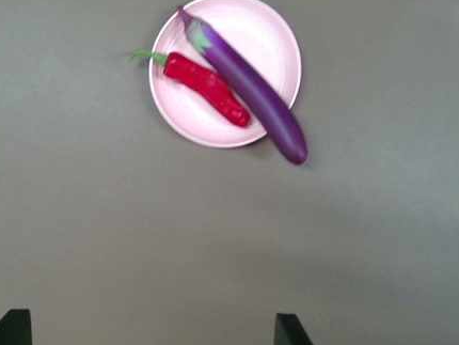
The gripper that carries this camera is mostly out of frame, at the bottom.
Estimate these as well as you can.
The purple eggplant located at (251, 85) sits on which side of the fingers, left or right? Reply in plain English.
Horizontally, the purple eggplant located at (251, 85) is offset from the gripper to the right.
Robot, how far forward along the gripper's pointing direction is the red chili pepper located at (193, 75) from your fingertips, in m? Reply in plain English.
To be level with the red chili pepper located at (193, 75), the gripper must still advance 0.385m.
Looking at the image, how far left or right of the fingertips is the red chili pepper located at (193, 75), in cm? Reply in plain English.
The left/right displacement of the red chili pepper located at (193, 75) relative to the tool tip is 2.8cm to the right.
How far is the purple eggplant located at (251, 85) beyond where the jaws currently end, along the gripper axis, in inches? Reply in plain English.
The gripper's remaining advance to be level with the purple eggplant located at (251, 85) is 14.3in.
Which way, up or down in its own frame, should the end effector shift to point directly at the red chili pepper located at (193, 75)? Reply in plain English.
To aim directly at the red chili pepper located at (193, 75), the end effector must shift, in its own frame, up.
